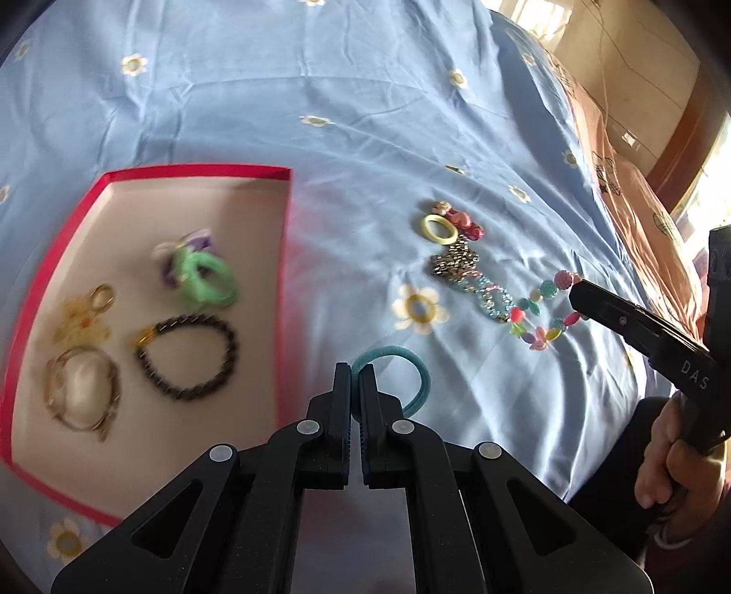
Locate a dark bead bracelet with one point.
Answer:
[189,356]

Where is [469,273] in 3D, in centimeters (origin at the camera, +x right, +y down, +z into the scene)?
(10.8, -2.5, 24.4)

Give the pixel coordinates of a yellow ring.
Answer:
(439,228)

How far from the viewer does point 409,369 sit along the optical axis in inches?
6.91

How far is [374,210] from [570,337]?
0.236 meters

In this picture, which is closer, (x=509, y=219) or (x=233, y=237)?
(x=233, y=237)

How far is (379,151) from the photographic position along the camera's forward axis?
317mm

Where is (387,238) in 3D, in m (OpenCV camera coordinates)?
(0.031, -0.055, 0.245)

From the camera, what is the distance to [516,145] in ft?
1.551

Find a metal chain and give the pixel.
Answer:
(455,264)

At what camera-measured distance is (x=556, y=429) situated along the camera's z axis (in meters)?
0.160

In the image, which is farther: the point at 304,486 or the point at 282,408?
the point at 282,408

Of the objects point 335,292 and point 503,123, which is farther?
point 503,123

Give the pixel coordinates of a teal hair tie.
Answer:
[413, 370]

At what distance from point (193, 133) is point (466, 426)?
424mm

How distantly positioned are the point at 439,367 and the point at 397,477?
0.408 feet

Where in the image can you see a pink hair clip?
[462,220]

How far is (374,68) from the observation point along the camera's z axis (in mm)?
373

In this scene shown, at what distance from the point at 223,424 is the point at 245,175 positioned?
216 millimetres

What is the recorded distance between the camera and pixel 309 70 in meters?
0.347

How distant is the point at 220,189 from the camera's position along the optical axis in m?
0.237

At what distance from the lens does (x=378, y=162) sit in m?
0.305

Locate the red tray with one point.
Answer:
[285, 237]
